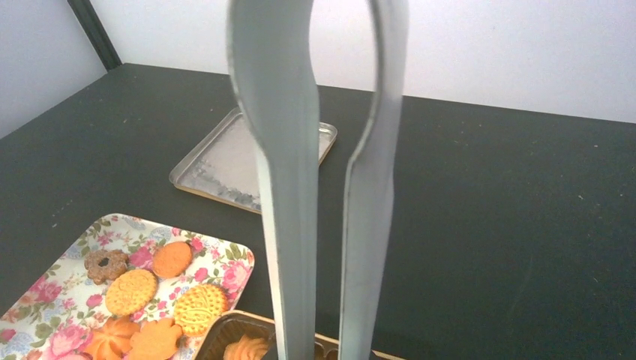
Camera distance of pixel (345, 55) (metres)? 0.561 m
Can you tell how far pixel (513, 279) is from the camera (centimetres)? 30.6 cm
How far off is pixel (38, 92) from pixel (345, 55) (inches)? 24.9 in
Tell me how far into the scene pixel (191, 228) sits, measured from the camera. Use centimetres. 38.2 cm
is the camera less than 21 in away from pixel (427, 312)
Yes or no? yes
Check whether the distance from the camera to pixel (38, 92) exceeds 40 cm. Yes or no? yes
